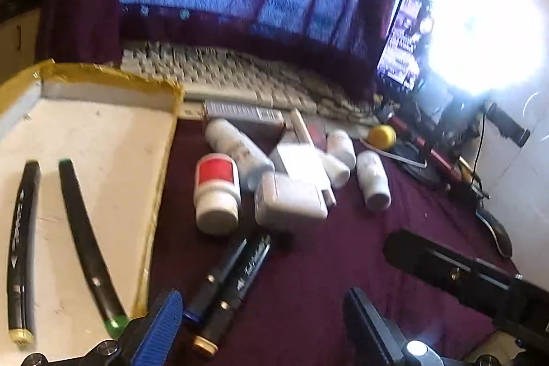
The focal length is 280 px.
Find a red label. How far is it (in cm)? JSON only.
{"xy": [214, 168], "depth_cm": 19.5}
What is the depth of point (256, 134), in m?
0.296
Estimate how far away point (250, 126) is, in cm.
28.7
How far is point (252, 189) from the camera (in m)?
0.231
